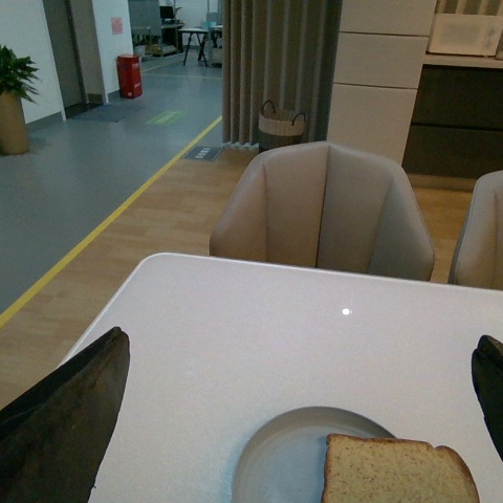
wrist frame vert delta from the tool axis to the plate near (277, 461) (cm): down: 34.6
